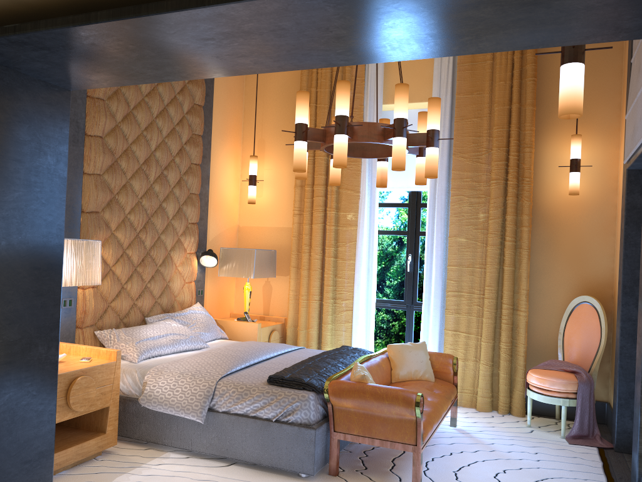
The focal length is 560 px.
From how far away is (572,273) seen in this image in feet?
16.8

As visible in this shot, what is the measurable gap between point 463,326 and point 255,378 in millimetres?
2400

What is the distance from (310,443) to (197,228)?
2838mm

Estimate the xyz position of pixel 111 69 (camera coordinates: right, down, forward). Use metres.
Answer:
(-0.85, -0.74, 2.25)

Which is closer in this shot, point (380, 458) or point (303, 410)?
point (303, 410)

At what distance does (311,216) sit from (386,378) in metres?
2.15

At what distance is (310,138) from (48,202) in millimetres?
1778

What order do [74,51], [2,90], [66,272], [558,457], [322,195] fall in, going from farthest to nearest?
[322,195]
[558,457]
[66,272]
[2,90]
[74,51]

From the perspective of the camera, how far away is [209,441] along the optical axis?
367cm

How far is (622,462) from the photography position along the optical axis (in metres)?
4.02

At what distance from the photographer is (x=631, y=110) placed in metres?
4.01

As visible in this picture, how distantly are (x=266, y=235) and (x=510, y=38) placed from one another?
4744 mm

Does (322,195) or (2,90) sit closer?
(2,90)

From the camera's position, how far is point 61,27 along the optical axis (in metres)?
1.84

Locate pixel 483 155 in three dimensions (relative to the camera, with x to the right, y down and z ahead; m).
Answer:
(1.54, -0.92, 5.30)

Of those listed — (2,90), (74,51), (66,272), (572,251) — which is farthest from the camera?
(572,251)

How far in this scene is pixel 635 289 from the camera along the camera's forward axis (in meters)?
4.22

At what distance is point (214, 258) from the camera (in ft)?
18.7

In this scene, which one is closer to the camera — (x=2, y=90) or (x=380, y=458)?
(x=2, y=90)

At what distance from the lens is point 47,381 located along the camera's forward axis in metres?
2.53

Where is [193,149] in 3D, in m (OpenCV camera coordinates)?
(-1.24, -1.01, 5.42)

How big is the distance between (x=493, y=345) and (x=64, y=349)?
144 inches

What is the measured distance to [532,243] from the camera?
5256 millimetres
